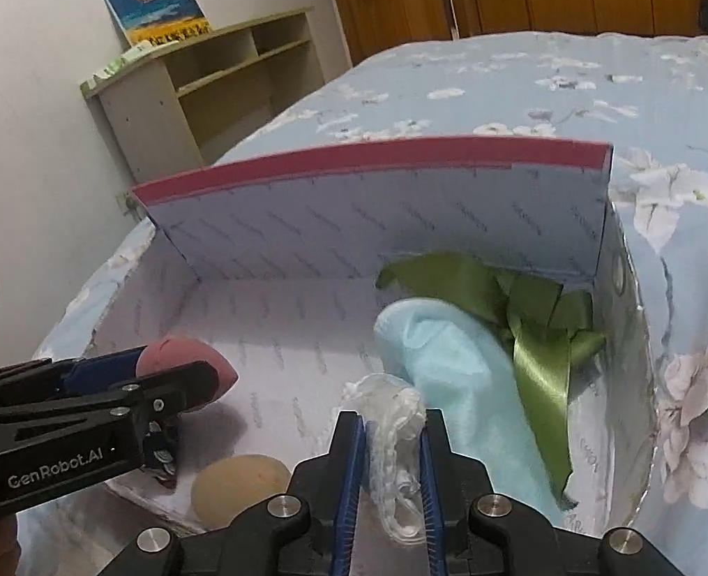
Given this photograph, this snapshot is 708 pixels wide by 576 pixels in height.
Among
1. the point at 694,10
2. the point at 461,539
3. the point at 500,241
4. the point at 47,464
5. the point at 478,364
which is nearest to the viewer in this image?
the point at 461,539

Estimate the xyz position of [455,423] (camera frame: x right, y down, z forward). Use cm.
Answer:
(3.2, 4.3, 12.9)

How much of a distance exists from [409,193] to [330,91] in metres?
0.707

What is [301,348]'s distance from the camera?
0.770ft

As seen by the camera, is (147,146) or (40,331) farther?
(147,146)

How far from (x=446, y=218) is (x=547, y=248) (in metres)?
0.052

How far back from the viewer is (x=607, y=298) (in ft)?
0.554

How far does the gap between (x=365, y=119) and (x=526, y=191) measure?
0.420 meters

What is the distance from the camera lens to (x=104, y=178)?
1.358 m

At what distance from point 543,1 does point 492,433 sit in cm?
288.6

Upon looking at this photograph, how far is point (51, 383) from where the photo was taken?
0.171 metres

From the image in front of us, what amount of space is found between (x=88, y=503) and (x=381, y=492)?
21.2 cm

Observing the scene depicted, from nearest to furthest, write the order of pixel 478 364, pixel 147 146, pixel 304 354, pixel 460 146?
pixel 478 364 → pixel 460 146 → pixel 304 354 → pixel 147 146

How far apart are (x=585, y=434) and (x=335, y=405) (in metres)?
0.116

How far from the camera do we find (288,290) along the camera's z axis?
273mm

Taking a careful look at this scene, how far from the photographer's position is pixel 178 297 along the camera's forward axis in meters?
0.298

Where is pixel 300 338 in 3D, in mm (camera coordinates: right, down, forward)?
(-30, 28, 241)

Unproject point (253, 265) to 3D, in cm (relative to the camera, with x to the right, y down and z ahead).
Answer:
(-6.8, -1.5, 28.5)

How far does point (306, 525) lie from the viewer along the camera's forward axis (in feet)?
0.233

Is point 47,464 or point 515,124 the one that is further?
point 515,124

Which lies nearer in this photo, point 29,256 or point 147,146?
point 29,256

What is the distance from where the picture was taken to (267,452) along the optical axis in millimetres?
196

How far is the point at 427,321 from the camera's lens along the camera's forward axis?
16.2cm
